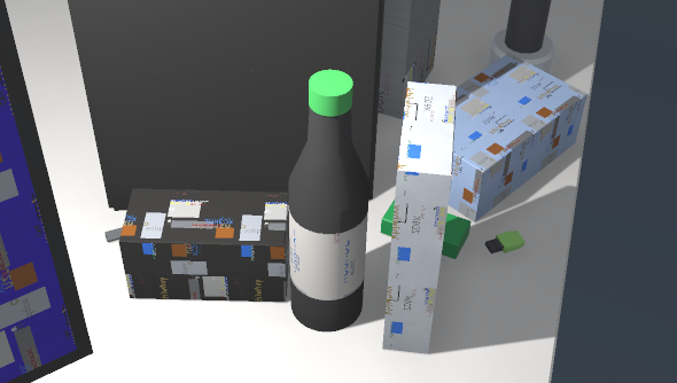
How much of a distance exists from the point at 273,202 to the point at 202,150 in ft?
0.299

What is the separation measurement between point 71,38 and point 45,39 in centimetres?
2.9

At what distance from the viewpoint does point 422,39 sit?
0.960 meters

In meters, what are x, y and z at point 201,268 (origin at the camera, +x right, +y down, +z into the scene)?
(-0.111, 0.063, 0.768)

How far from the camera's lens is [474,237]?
855 mm

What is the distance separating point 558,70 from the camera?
1043mm

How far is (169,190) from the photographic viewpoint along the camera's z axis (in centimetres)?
79.0

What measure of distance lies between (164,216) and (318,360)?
170 mm

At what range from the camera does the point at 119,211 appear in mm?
870

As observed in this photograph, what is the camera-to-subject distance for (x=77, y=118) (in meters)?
0.966

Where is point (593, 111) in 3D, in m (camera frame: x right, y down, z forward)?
(0.584, -0.182, 2.159)

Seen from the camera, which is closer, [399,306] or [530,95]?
[399,306]

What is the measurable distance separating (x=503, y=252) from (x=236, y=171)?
248mm

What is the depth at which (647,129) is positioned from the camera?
2118 millimetres

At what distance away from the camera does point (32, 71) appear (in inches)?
40.23

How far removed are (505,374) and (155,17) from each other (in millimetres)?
390

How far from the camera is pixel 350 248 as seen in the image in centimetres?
71.4

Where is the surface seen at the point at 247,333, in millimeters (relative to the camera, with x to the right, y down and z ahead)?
(-74, 115, 773)

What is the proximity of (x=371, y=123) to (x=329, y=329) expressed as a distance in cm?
18.1
